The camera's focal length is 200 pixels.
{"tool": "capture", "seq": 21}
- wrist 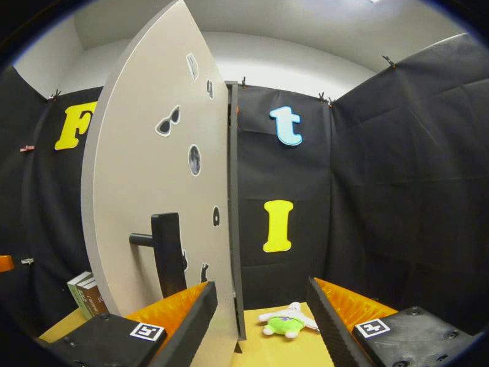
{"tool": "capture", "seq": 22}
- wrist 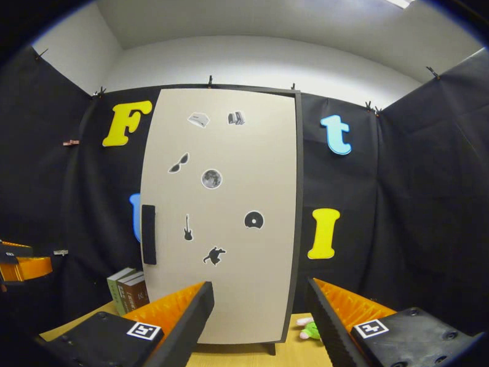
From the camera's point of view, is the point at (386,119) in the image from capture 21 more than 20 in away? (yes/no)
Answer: yes
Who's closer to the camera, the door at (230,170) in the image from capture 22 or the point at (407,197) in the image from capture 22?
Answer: The door at (230,170) in the image from capture 22 is nearer the lens.
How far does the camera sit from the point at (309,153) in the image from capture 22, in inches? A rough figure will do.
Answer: Roughly 38 in from the viewpoint.
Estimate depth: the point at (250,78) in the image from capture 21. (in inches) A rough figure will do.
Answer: Roughly 42 in from the viewpoint.
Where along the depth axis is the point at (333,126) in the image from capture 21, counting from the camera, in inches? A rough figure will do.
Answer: That's 44 in.
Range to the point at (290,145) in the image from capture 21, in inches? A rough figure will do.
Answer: 41 in or so.
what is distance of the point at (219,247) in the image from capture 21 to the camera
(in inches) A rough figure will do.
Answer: Estimated at 14 in.
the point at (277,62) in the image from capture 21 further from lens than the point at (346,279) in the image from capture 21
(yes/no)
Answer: yes
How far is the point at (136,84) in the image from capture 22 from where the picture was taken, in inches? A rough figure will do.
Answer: 35 in, roughly.
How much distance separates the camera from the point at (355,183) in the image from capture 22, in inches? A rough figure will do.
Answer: Looks like 38 in.
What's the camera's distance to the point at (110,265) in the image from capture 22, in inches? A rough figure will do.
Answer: That's 28 in.
